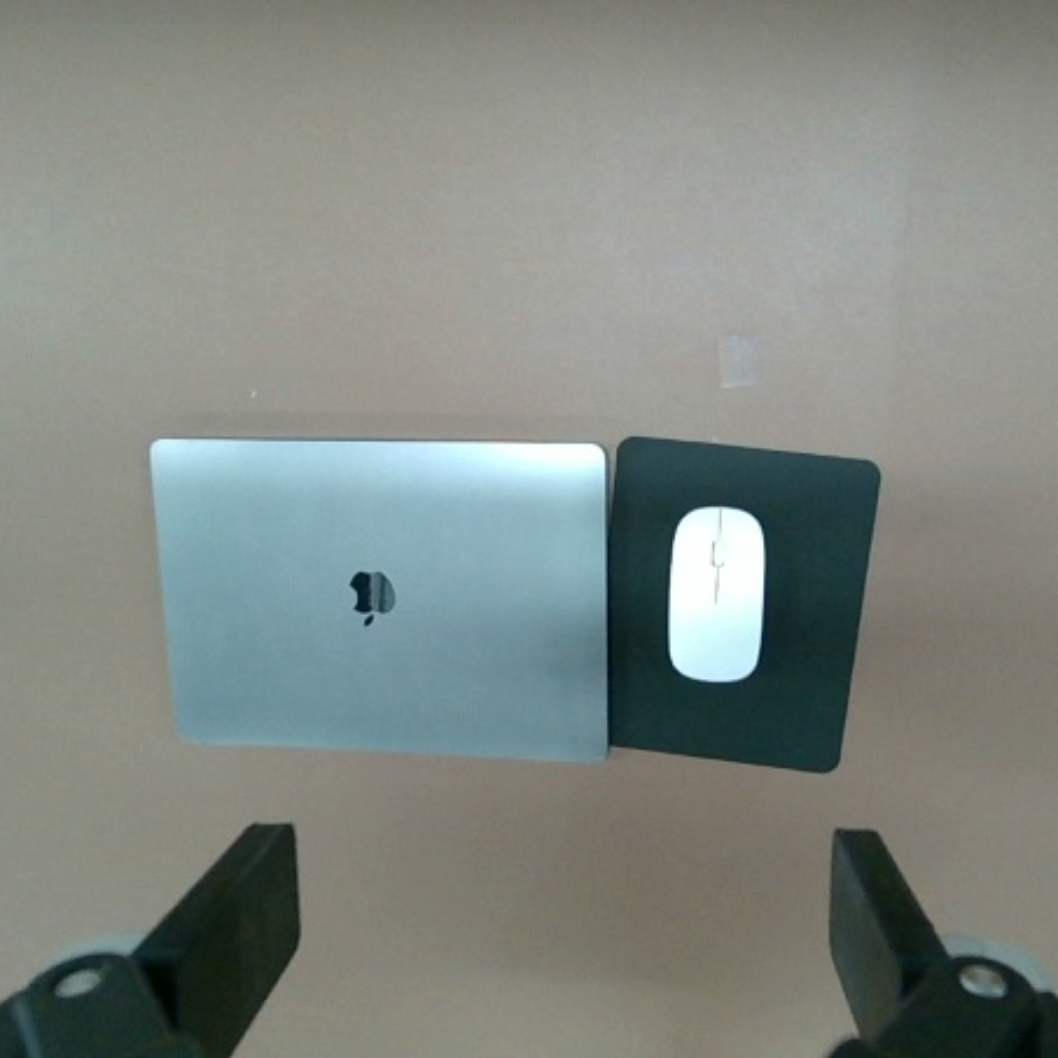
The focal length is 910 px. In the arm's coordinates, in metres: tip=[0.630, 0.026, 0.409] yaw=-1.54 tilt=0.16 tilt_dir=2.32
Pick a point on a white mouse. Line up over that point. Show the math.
White mouse: at (718, 568)
Spot straight below the gripper: (688, 479)
Offset right in the picture ≈ 0.019 m
Offset up in the picture ≈ -0.057 m
Picture right, in the arm's axes = (cos(yaw), sin(yaw)) = (cos(-1.54), sin(-1.54)) = (0.031, -1.000)
Picture up, in the arm's axes = (-sin(yaw), cos(yaw)) = (1.000, 0.031)
Move = offset right × picture right + offset up × picture up = 0.019 × (0.031, -1.000) + (-0.057) × (1.000, 0.031) = (-0.056, -0.021) m
New position = tip + move = (0.630, 0.026) + (-0.056, -0.021) = (0.574, 0.005) m
Length of the move = √((-0.056)² + (-0.021)²) = 0.060 m
Lined up already (within 0.02 m)? 0.060 ≥ 0.02, so no
